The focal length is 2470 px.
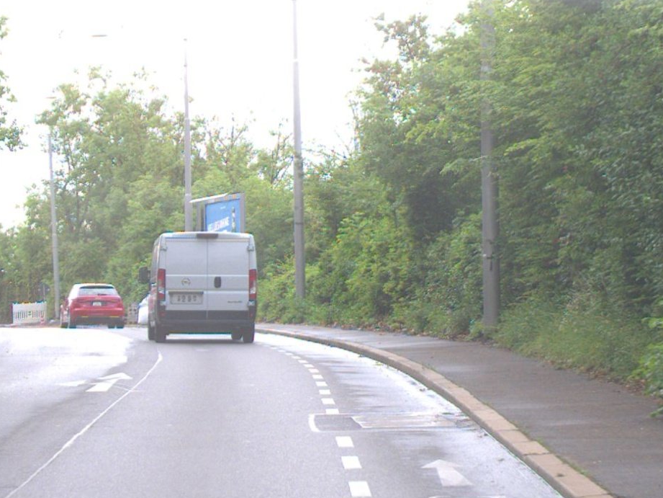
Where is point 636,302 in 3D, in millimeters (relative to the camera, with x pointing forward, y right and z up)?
(30868, 3792, -655)

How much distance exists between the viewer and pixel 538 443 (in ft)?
60.8

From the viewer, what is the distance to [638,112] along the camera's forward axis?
82.9 ft

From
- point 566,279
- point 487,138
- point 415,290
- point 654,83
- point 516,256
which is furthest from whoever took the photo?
point 415,290

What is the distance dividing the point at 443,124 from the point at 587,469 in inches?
1396

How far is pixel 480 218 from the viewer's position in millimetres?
49112

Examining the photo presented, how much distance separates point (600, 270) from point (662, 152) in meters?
9.32

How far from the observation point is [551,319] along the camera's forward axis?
35420 millimetres

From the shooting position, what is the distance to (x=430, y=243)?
2041 inches

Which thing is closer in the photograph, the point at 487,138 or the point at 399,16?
the point at 487,138

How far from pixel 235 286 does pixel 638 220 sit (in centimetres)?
2028

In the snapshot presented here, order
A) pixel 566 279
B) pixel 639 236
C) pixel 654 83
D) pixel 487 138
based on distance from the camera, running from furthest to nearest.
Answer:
1. pixel 487 138
2. pixel 566 279
3. pixel 639 236
4. pixel 654 83

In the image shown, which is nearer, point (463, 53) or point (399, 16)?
point (463, 53)

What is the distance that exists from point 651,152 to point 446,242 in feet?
86.2

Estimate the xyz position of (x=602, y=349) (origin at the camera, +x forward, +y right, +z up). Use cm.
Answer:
(2802, 306, -112)

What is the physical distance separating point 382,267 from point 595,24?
105 ft

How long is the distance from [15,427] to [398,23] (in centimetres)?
3559

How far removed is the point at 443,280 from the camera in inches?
2015

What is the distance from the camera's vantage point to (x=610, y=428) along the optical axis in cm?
1965

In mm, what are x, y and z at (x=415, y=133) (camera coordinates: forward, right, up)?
(52095, 1769, 2413)

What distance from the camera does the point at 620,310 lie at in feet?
103

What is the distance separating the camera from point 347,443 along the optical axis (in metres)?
19.5

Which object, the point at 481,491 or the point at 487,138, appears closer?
the point at 481,491
